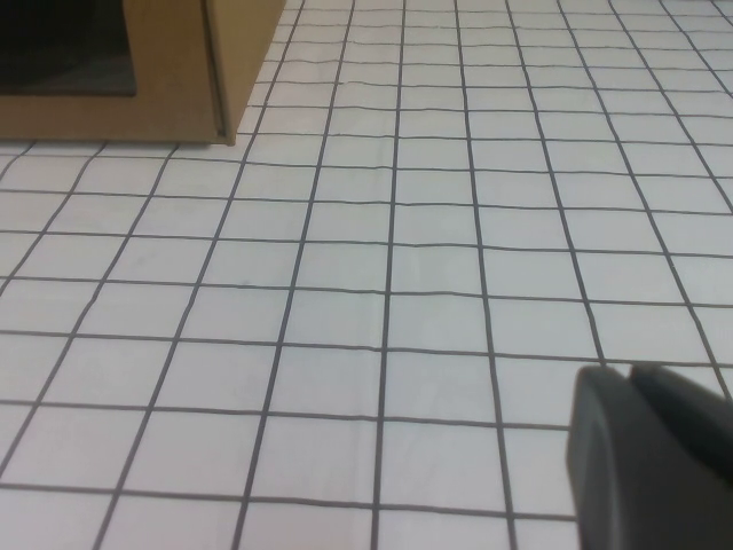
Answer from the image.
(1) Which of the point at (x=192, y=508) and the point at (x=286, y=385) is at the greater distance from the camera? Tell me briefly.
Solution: The point at (x=286, y=385) is deeper.
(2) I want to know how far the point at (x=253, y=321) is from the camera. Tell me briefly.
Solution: I'd say 327 mm.
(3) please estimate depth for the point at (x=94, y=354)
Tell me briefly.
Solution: That's 311 mm.
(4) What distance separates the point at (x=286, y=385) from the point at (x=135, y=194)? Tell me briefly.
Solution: The distance is about 176 mm.
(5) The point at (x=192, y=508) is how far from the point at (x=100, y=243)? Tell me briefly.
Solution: About 175 mm apart.
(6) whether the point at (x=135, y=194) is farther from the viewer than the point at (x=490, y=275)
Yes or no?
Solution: yes
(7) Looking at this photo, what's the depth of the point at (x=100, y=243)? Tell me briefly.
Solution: Close to 372 mm.
